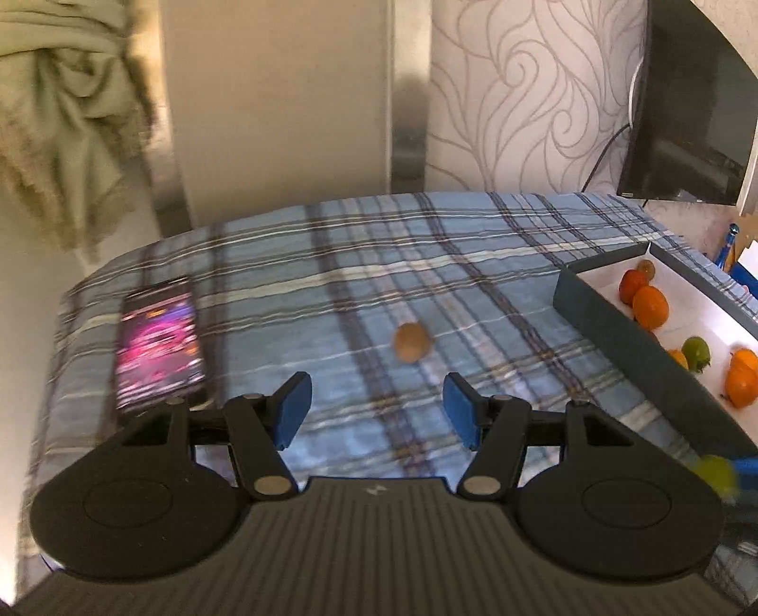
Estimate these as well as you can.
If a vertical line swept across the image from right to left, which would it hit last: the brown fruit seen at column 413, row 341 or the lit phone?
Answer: the lit phone
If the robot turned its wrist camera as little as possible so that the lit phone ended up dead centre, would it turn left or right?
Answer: left
